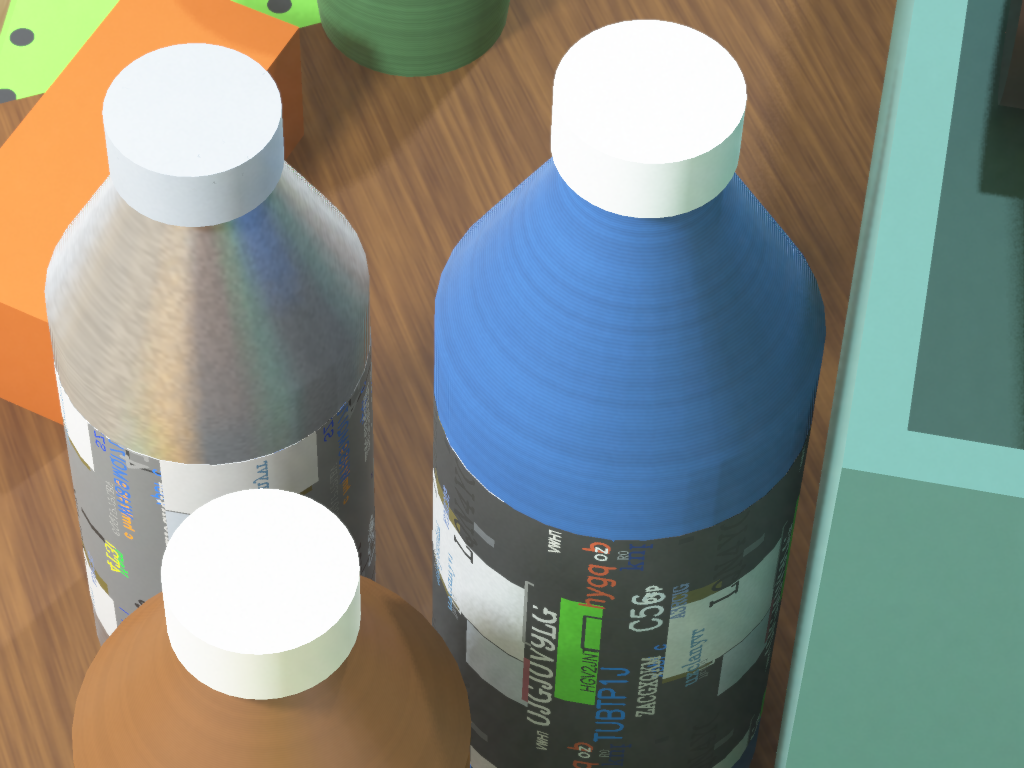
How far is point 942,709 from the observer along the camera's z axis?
44.2 cm

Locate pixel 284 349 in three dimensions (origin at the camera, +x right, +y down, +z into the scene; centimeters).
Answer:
(-4.0, -0.6, 54.2)

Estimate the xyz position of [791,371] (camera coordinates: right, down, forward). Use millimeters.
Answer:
(46, -2, 515)

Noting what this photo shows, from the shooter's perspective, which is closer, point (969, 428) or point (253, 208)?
point (253, 208)

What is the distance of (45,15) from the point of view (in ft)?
2.45

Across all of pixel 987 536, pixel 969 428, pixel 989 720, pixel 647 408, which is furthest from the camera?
pixel 969 428

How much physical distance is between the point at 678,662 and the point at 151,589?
0.10 metres

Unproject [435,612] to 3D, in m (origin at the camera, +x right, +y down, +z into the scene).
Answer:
(-0.015, 0.043, 0.591)

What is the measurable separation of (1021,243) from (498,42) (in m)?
0.13

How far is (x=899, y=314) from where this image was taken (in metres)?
0.42

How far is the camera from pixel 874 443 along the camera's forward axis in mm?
403

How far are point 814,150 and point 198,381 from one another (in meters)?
0.23

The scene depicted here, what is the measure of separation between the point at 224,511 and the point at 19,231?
7.79 inches

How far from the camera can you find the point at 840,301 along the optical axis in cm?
69.8

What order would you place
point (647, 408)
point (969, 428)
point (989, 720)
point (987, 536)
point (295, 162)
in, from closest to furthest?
1. point (987, 536)
2. point (989, 720)
3. point (647, 408)
4. point (969, 428)
5. point (295, 162)

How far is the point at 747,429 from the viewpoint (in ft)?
1.68

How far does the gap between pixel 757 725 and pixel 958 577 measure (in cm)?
20.5

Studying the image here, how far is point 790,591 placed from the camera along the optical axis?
0.65 metres

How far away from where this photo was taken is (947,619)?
0.42 m

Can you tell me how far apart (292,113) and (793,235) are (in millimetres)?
118

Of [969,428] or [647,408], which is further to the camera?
[969,428]

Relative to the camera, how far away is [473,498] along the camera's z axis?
535mm
